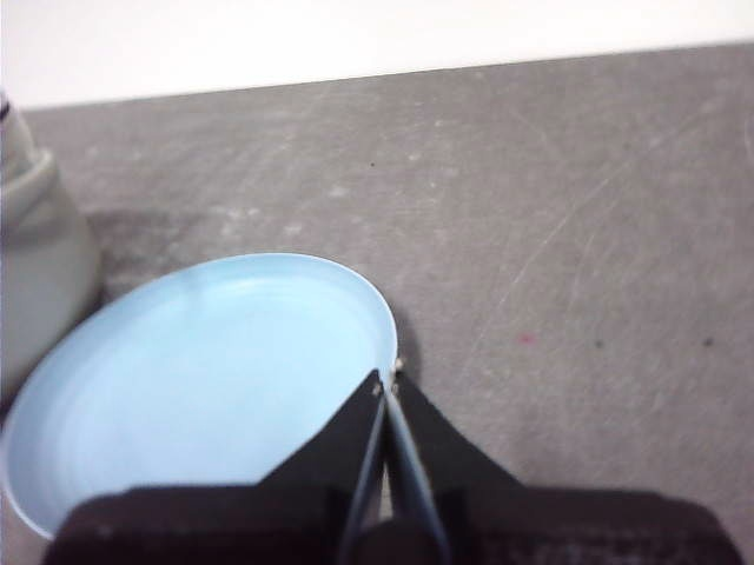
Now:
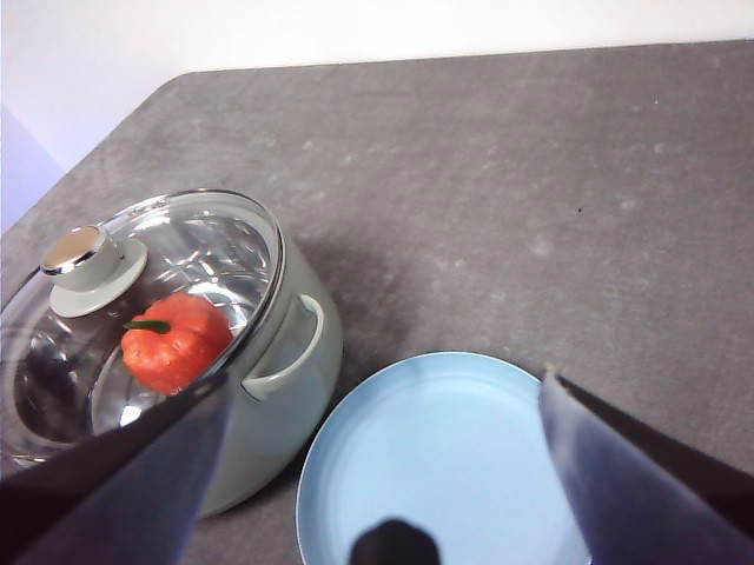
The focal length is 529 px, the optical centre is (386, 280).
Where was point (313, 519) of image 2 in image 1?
[30, 450]
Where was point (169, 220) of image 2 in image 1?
out of view
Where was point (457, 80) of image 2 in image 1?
[258, 100]
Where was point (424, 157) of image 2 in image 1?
[221, 147]
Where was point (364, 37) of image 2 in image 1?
[164, 69]
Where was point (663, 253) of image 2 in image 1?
[447, 181]
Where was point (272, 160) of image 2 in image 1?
hidden
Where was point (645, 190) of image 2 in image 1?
[428, 146]
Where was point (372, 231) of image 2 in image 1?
[158, 201]
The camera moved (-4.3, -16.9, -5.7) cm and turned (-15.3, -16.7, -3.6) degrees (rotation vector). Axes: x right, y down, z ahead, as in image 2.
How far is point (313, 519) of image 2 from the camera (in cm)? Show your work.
In image 1: (30, 450)
Lens distortion: small
With the camera's turn undone = (30, 450) rotated by (15.3, 16.7, 3.6) degrees = (227, 276)
Parallax in y = 276 - 519 = -243 px
Pixels from centre = 276 - 280 = -4 px
Depth = (focal length * move down - pixels from centre * move ahead) / parallax = (529 * (-16.9) - (-4) * (-5.7)) / (-243) = (-8940.1 - 22.8) / (-243) = -8962.9 / (-243) = 36.9 cm
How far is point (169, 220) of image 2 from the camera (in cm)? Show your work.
In image 1: out of view, so can't triangulate
Estimated depth ≈ 46.0 cm
